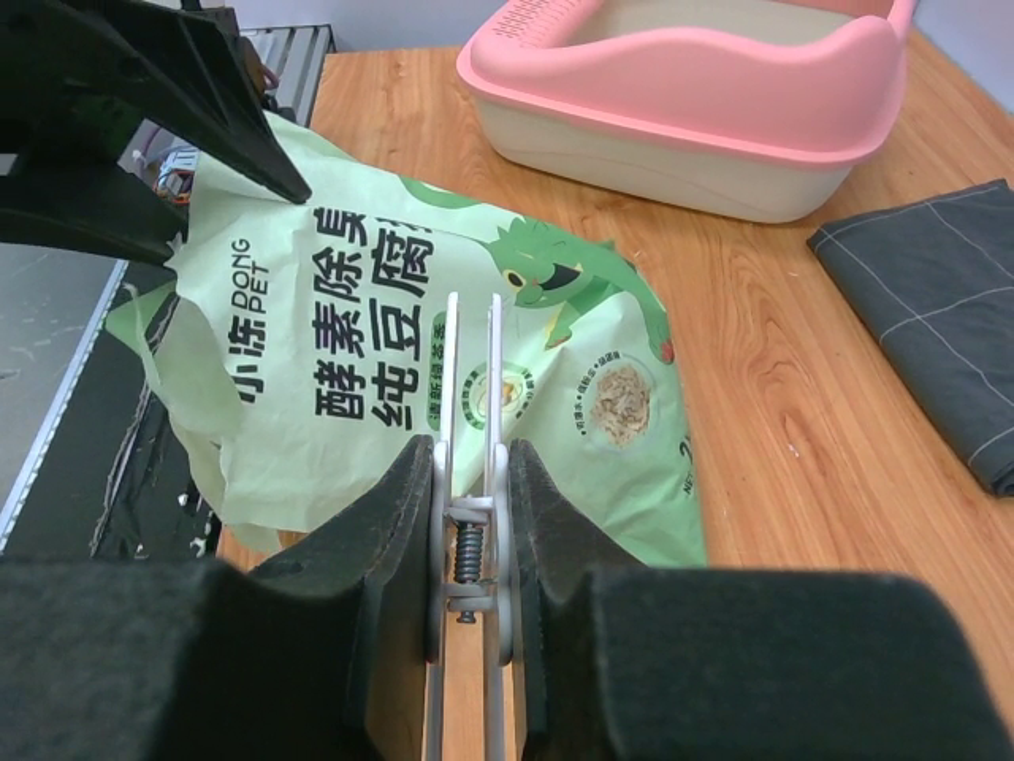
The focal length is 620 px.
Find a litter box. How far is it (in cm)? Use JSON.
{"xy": [740, 110], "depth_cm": 43.6}
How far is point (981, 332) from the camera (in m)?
0.406
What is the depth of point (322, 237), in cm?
25.8
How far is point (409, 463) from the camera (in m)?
0.126
